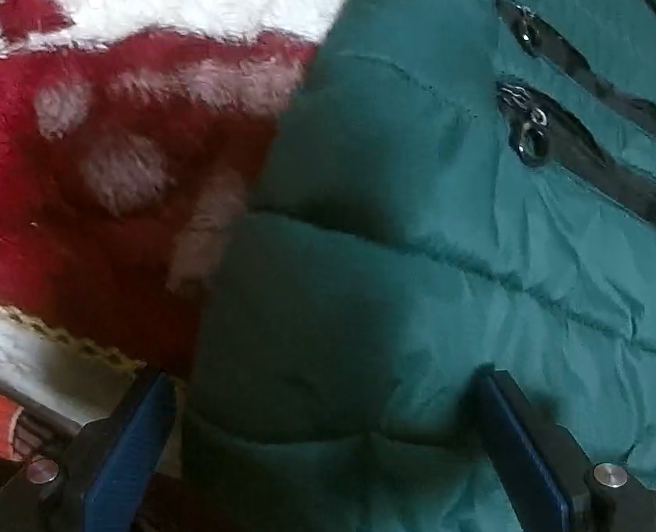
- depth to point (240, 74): 119 millimeters
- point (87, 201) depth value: 108 millimeters
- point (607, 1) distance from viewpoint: 179 millimeters
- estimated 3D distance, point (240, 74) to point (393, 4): 44 millimeters
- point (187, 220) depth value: 115 millimeters
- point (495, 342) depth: 110 millimeters
